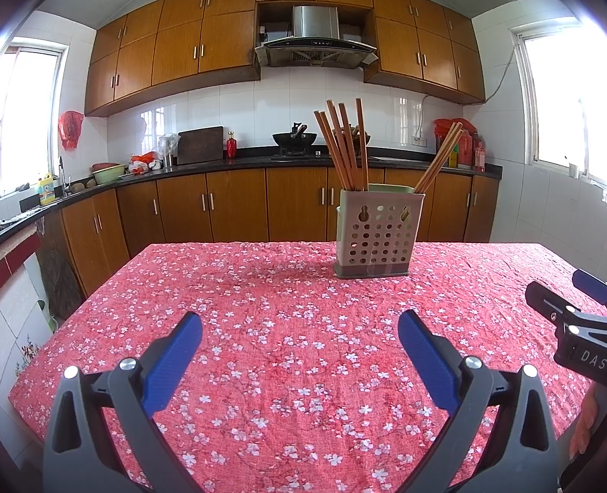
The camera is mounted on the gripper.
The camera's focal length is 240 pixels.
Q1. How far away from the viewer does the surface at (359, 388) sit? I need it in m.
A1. approximately 0.192 meters

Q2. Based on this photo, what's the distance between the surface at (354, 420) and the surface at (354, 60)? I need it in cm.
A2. approximately 210.2 centimeters

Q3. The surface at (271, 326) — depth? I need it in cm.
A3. approximately 27.8 centimeters

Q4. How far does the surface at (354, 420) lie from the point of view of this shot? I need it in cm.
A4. approximately 16.0 centimeters

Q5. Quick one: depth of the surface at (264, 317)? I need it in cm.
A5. approximately 29.4 centimeters

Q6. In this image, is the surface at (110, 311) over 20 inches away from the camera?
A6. no

